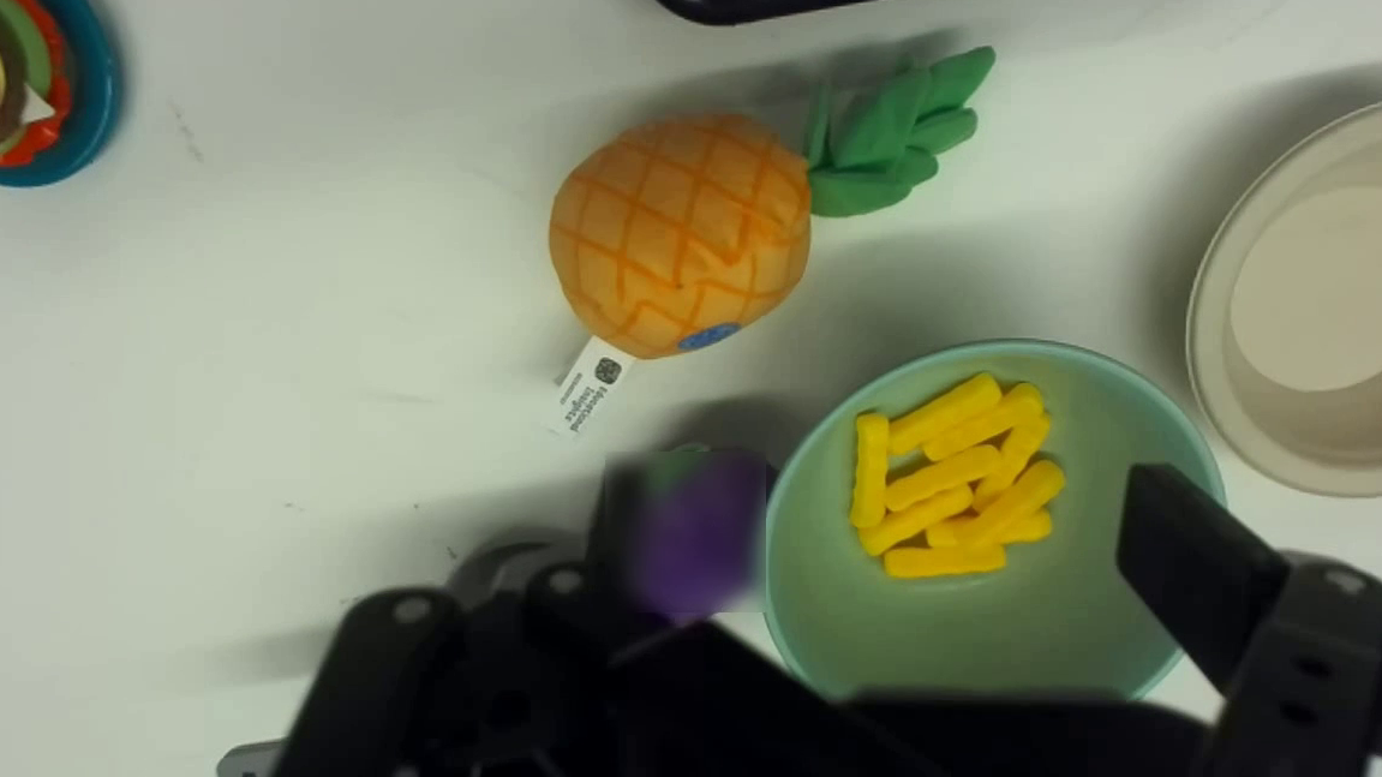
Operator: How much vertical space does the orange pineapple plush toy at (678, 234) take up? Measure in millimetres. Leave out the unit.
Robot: 83
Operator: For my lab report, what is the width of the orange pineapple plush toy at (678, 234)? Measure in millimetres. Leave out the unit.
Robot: 92
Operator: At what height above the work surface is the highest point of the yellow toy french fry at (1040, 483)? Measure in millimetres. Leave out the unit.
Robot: 30
